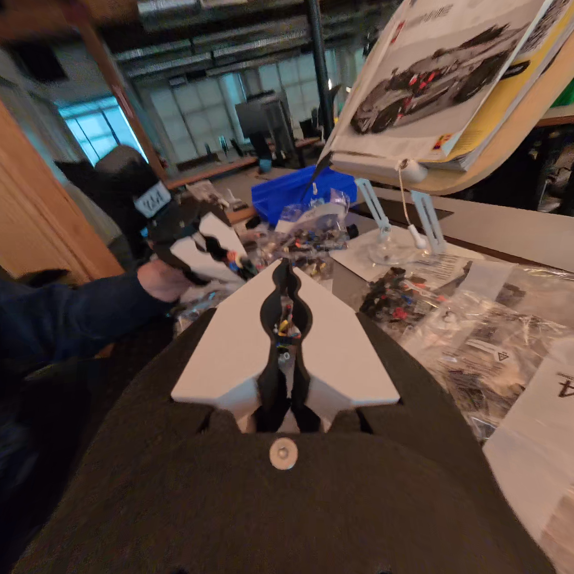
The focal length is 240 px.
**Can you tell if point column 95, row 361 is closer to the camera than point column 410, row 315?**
no

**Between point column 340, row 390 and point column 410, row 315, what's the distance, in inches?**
approx. 11.1 inches

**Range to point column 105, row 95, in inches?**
approx. 175.7 inches

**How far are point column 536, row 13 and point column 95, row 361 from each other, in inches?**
approx. 30.6 inches

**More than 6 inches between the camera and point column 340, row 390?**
no

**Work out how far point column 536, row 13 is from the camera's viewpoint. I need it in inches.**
approx. 7.5 inches

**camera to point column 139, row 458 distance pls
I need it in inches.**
approx. 2.0 inches

